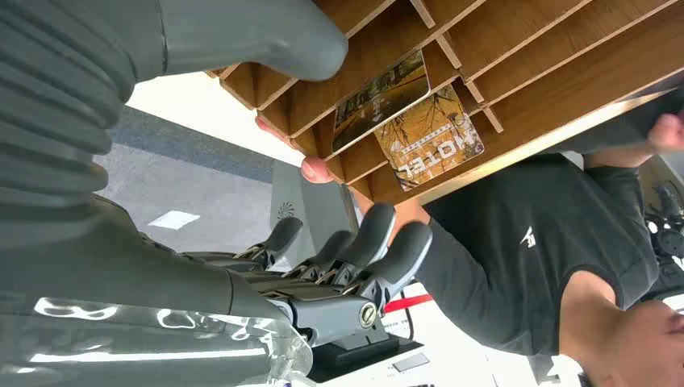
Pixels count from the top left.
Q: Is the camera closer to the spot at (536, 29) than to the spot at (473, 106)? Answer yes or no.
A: yes
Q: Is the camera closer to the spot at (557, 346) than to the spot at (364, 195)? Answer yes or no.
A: no
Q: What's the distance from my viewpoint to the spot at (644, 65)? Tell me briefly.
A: Roughly 15.9 centimetres.
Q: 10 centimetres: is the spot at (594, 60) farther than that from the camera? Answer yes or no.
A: yes
